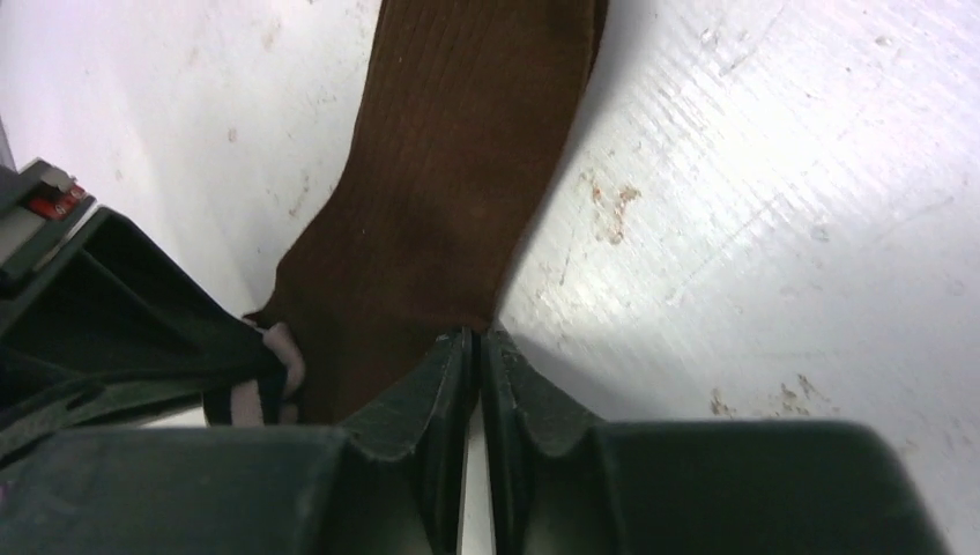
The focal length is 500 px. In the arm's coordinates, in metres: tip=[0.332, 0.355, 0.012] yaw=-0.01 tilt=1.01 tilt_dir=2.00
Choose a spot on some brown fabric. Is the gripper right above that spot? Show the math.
Brown fabric: at (393, 268)
Going straight down, the gripper lands at: (476, 338)
Gap right in the image ≈ -0.036 m
Gap up in the image ≈ 0.022 m
Image right, in the arm's axes = (cos(yaw), sin(yaw)) = (cos(-0.01), sin(-0.01)) = (1.000, -0.010)
Image up, in the arm's axes = (-sin(yaw), cos(yaw)) = (0.010, 1.000)
Move = gap right * image right + gap up * image up = -0.036 * (1.000, -0.010) + 0.022 * (0.010, 1.000) = (-0.036, 0.022) m
Goal = tip + move = (0.332, 0.355) + (-0.036, 0.022) = (0.296, 0.377) m
Distance to move = sqrt((-0.036)^2 + 0.022^2) = 0.042 m
Lined up (within 0.02 m)? 0.042 >= 0.02, so no
